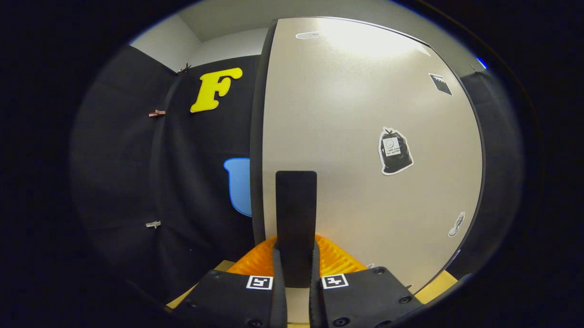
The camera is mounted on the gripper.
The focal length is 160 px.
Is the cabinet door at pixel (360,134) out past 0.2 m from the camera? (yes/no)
No.

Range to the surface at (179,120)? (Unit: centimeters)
Approximately 59.4 cm.

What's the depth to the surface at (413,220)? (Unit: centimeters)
Approximately 11.1 cm.

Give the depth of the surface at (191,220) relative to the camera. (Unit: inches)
Approximately 23.0 in.

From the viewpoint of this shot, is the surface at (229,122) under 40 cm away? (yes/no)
No.

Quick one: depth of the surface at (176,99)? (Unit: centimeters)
Approximately 58.5 cm.

